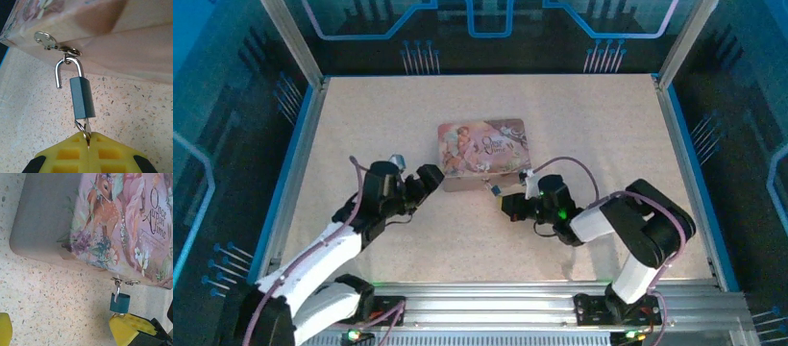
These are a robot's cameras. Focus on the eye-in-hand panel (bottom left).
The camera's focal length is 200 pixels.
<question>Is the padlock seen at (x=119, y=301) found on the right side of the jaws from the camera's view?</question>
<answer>Yes</answer>
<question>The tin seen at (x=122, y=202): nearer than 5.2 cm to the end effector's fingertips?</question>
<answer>No</answer>
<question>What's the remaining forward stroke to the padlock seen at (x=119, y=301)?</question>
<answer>130 mm</answer>
